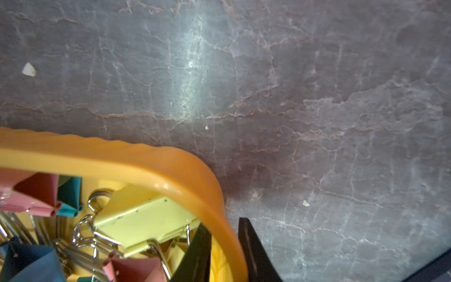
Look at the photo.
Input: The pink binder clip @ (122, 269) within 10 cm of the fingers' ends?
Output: yes
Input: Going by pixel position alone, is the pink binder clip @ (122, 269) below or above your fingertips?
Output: below
